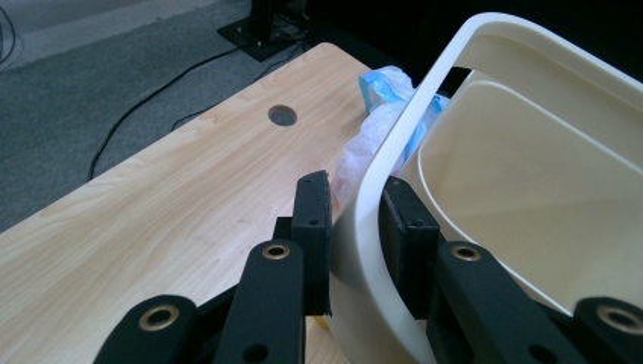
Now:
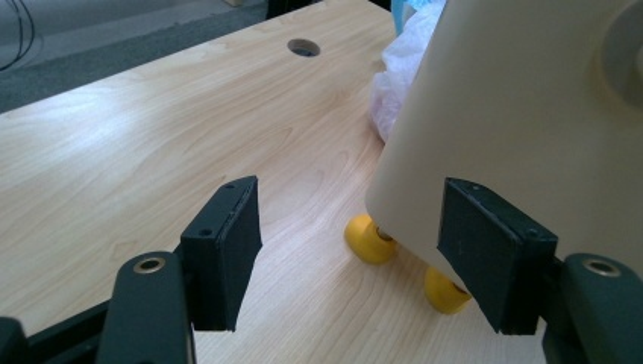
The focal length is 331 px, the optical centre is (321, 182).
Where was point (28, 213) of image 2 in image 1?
[72, 305]
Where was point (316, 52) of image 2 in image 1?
[293, 118]
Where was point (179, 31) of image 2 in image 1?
[162, 27]
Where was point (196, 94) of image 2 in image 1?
[191, 177]
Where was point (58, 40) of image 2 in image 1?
[37, 38]
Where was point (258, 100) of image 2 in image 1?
[243, 180]
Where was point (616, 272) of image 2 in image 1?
on the gripper
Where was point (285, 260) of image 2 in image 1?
hidden
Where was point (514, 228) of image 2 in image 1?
on the gripper
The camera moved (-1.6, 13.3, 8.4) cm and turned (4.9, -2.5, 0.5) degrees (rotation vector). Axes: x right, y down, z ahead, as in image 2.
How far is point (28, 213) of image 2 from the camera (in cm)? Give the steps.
In image 1: (72, 305)
Lens distortion: small
With the camera's turn undone = (72, 305) rotated by (-4.9, 2.5, -0.5) degrees = (87, 336)
Shift in y = 336 - 213 = 123 px
Pixels from centre = 336 - 182 = 154 px
Depth = (focal length · move down - pixels from centre · move ahead) / shift = (331 · 13.3 - 154 · 8.4) / 123 = (4402.3 - 1293.6) / 123 = 3108.7 / 123 = 25.3 cm
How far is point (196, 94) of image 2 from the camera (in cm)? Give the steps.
In image 1: (191, 177)
Lens distortion: small
With the camera's turn undone = (191, 177) rotated by (-4.9, 2.5, -0.5) degrees = (207, 206)
Shift in y = 206 - 94 = 112 px
Pixels from centre = 206 - 182 = 24 px
Depth = (focal length · move down - pixels from centre · move ahead) / shift = (331 · 13.3 - 24 · 8.4) / 112 = (4402.3 - 201.6) / 112 = 4200.7 / 112 = 37.5 cm
